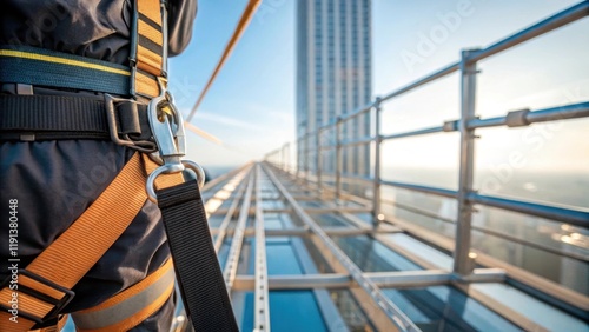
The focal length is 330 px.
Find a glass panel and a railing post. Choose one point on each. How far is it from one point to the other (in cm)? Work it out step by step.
Glass panel: pixel (374, 254), depth ≈ 206.7 cm
Railing post: pixel (465, 165), depth ≈ 170.4 cm
Gap across the image ≈ 68.4 cm
Depth gap = 206.7 - 170.4 = 36.3 cm
Total distance = sqrt(gap across the image^2 + depth gap^2) = sqrt(68.4^2 + 36.3^2) = 77.4 cm
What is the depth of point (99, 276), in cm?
73.5
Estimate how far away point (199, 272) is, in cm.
71.5
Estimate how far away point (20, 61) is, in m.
0.693
